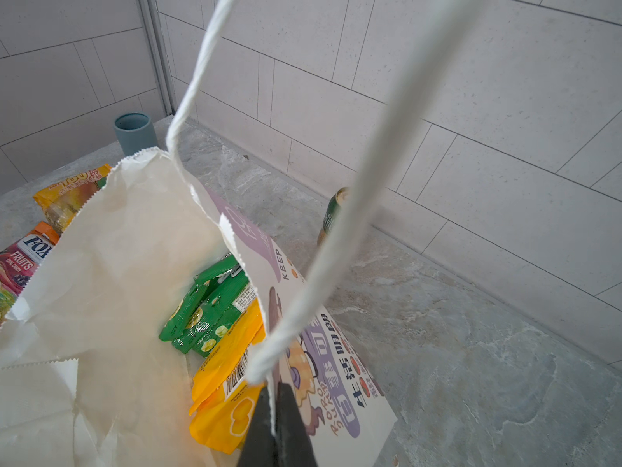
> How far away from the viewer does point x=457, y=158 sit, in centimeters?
Around 44 cm.
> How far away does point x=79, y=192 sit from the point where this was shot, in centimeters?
Around 39 cm.
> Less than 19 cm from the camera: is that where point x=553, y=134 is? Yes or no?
No.
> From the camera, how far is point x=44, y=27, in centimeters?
Around 45 cm.
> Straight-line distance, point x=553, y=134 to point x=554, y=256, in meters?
Around 0.17 m.
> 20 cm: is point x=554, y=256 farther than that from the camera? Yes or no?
Yes.
